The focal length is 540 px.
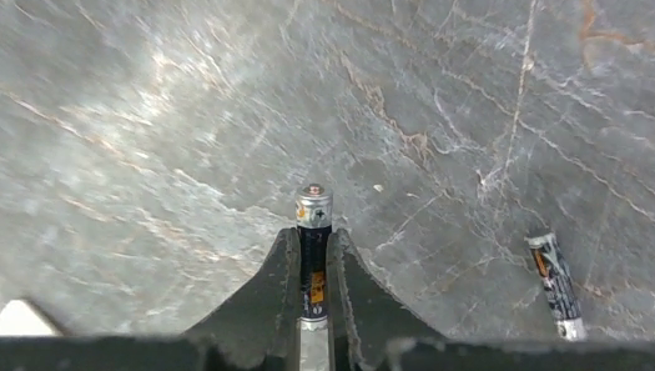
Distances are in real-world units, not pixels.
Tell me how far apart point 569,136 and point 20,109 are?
0.682ft

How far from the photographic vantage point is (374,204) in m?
0.20

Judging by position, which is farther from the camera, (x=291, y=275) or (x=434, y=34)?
(x=434, y=34)

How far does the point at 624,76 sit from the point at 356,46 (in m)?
0.10

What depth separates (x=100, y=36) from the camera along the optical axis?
203 millimetres

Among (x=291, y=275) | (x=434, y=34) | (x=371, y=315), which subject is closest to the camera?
(x=371, y=315)

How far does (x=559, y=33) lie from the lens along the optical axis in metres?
0.19

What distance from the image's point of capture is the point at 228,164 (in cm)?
20.4

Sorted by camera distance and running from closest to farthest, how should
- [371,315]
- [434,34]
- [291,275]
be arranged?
[371,315] → [291,275] → [434,34]

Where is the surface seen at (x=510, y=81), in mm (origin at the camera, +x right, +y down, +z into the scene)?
(66, -37, 193)

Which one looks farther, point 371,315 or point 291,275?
point 291,275

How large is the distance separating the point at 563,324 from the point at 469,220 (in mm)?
49

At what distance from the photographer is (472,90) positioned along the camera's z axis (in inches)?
7.64

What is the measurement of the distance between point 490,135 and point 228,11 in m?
0.11

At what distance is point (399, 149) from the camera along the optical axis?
19.9 cm

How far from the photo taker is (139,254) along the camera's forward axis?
21.1 centimetres

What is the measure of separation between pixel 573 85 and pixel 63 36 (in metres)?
0.19

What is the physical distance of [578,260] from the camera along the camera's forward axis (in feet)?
0.65

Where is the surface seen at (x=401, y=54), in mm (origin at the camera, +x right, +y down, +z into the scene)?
(27, -47, 195)

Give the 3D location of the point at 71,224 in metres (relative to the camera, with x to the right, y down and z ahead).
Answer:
(-0.101, 0.015, 0.212)

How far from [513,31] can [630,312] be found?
11.1cm

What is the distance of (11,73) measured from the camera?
207mm

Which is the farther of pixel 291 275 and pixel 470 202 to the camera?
pixel 470 202
